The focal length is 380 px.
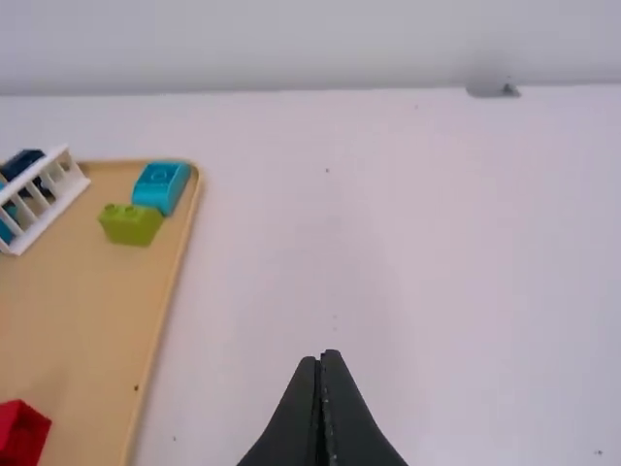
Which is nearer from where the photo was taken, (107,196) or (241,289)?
(241,289)

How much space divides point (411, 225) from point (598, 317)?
146mm

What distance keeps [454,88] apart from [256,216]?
1.123 feet

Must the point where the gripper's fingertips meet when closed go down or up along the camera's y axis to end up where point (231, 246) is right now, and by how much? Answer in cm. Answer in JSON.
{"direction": "up", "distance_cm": 2.7}

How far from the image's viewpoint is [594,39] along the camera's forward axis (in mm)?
495

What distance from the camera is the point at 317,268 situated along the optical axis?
0.291 m

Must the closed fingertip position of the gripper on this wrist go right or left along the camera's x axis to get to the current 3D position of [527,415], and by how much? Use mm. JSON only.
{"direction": "right", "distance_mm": 119}

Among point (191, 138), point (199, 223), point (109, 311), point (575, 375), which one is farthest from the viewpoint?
point (191, 138)

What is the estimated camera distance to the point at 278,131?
428 millimetres

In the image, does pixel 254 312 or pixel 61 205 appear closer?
pixel 254 312

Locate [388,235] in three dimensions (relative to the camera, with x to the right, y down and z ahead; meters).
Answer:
(0.058, -0.001, 0.315)

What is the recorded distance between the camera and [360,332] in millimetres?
253

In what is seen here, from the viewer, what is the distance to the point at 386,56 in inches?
19.76

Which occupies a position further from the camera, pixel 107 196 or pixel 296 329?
pixel 107 196

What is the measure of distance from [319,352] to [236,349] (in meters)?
0.054

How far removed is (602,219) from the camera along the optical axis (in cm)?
32.5

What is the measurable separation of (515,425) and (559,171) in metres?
0.270

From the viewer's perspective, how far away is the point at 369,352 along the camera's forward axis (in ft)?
0.795

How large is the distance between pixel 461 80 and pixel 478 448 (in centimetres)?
47.7

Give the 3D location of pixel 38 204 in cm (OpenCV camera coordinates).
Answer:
(-24.0, -2.8, 32.1)

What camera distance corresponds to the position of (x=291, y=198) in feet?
1.140

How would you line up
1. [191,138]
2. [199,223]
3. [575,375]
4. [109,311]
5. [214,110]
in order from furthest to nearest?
[214,110], [191,138], [199,223], [109,311], [575,375]

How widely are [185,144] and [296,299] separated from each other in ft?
0.783

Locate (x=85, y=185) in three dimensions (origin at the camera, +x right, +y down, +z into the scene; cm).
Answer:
(-21.8, -4.7, 35.1)

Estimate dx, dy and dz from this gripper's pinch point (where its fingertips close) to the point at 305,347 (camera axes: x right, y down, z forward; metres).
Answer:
(-0.009, 0.037, 0.151)

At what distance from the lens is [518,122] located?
43.9 centimetres

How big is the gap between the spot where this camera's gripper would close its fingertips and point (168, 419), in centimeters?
16.4
